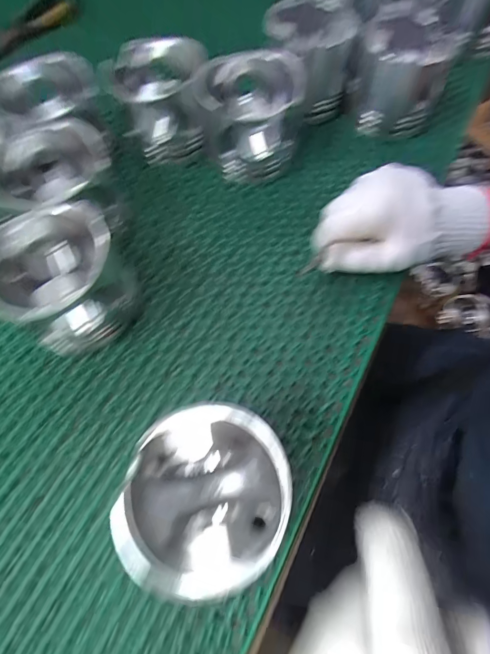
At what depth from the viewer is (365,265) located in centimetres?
27.9

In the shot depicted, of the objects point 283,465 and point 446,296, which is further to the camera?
point 446,296

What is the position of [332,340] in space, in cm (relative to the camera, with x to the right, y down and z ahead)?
(7.3, 1.1, 29.1)

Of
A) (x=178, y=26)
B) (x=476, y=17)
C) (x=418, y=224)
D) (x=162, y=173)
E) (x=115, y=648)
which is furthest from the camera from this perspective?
(x=476, y=17)

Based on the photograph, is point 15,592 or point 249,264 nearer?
point 15,592

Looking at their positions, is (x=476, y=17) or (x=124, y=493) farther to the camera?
(x=476, y=17)

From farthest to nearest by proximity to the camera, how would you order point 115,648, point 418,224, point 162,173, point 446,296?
point 446,296 → point 162,173 → point 418,224 → point 115,648

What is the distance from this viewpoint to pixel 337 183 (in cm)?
35.6

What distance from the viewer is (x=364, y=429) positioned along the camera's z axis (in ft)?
1.431

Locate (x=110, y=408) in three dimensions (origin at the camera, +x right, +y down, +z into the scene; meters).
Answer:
(-0.104, 0.063, 0.271)

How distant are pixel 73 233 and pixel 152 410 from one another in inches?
5.68

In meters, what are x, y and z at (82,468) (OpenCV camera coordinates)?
(-0.119, 0.103, 0.254)

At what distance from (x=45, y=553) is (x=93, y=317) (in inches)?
6.38

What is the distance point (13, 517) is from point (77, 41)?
0.596 meters

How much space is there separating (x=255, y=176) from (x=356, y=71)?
0.466ft

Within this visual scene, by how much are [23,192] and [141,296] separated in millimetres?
127

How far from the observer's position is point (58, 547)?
23.7cm

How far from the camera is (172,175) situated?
0.355m

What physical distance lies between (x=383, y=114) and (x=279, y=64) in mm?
115

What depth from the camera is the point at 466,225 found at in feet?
0.902

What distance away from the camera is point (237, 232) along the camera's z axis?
33.3 cm

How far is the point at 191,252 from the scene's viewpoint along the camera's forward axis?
324 millimetres

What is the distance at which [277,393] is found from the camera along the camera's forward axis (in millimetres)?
275
